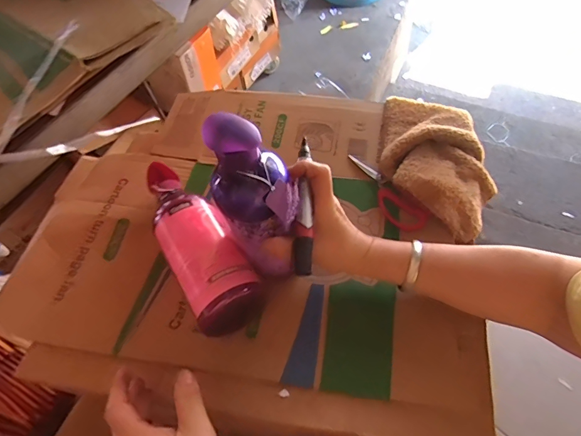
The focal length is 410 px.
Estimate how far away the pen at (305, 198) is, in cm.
41.5
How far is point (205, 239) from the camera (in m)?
0.45
